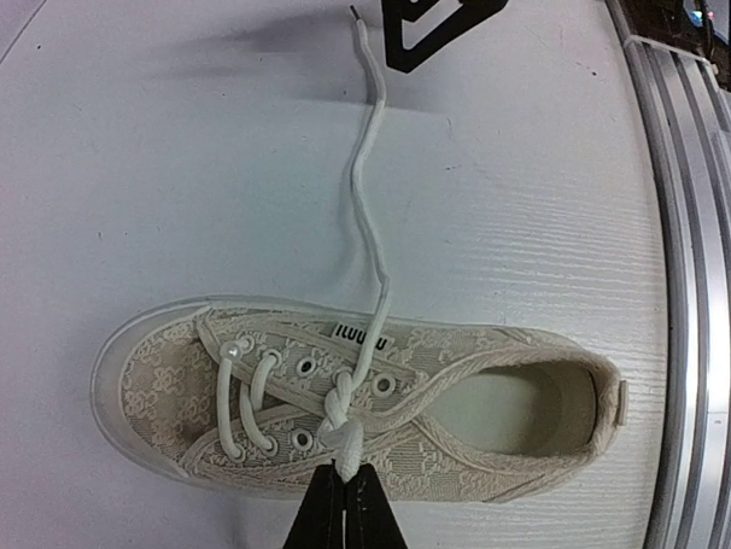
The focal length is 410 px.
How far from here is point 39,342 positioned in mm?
222

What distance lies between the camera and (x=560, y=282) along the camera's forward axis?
0.704 feet

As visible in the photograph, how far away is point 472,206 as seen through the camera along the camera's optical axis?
9.08 inches

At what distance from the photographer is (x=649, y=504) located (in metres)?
0.172

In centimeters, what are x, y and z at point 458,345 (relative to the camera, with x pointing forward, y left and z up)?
(14.7, -3.4, -2.6)

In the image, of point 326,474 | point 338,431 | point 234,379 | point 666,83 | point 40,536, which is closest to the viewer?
point 326,474

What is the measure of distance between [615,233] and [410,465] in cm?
18.7

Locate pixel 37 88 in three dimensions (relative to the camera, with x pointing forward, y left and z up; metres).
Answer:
(0.303, 0.341, 0.195)

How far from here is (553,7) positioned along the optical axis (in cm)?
28.4

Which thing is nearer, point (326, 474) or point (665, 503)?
point (326, 474)

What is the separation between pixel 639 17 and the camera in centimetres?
26.1

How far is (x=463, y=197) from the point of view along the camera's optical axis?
0.764ft

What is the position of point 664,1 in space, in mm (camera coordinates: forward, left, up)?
(266, -295, 263)

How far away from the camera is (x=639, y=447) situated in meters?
0.184

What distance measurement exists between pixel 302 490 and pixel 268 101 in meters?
0.240

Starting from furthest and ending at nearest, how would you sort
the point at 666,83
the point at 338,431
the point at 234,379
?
1. the point at 666,83
2. the point at 234,379
3. the point at 338,431

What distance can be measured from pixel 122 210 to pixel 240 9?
208mm

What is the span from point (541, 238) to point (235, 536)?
238 mm

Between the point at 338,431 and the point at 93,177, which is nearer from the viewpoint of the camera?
the point at 338,431

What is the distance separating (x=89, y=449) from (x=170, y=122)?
234 millimetres

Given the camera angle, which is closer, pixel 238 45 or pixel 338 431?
pixel 338 431

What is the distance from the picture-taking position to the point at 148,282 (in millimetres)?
229

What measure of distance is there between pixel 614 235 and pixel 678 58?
205 mm
